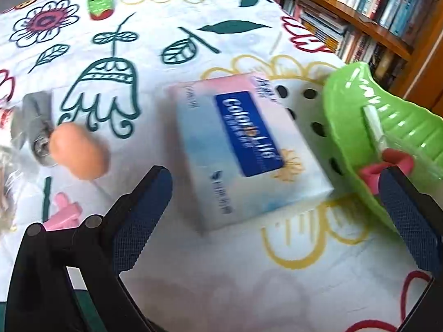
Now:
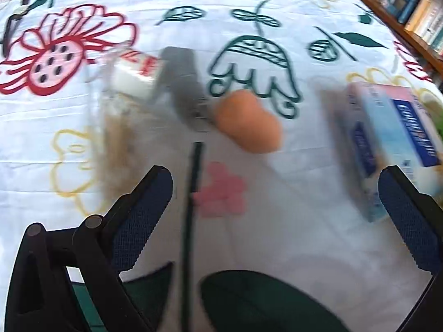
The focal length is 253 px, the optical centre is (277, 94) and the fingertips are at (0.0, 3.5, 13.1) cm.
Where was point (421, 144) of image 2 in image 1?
[251, 146]
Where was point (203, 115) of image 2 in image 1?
[46, 152]
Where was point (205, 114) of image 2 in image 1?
[47, 151]
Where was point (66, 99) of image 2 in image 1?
out of view
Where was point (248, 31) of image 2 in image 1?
[103, 54]
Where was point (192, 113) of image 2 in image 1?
[38, 153]
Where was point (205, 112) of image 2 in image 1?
[47, 149]
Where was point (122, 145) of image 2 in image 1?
out of view
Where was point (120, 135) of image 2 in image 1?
out of view
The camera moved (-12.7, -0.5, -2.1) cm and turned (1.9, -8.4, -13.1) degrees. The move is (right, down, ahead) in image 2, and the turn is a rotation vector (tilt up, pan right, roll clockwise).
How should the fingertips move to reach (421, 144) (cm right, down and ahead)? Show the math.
Same point in image 1: (251, 146)
Lens distortion: too large to triangulate
Depth ≈ 18.9 cm
Right of the camera ≈ 12.5 cm
Down from the camera ≈ 4.3 cm
Offset = (right, down, depth) − fingertips = (12.5, 4.3, 18.9) − (0.0, 3.5, 13.1) = (12.5, 0.8, 5.8) cm
Between the fingers? no
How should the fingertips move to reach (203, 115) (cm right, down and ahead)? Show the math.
Same point in image 1: (46, 152)
Lens distortion: too large to triangulate
Depth ≈ 19.3 cm
Right of the camera ≈ -5.8 cm
Down from the camera ≈ 1.6 cm
Offset = (right, down, depth) − fingertips = (-5.8, 1.6, 19.3) − (0.0, 3.5, 13.1) = (-5.8, -1.9, 6.2) cm
Between the fingers? no
